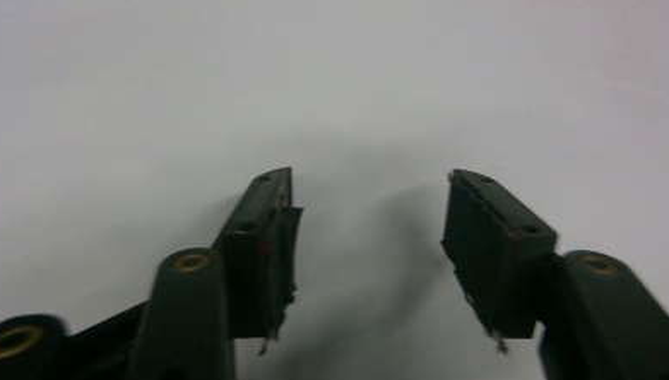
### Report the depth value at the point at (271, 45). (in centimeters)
17.5 cm

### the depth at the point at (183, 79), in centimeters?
16.3 cm

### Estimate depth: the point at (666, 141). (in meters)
0.165 m

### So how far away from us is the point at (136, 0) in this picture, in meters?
0.182 m

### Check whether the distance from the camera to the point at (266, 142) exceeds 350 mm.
no

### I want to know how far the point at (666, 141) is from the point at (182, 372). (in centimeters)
21.1 cm

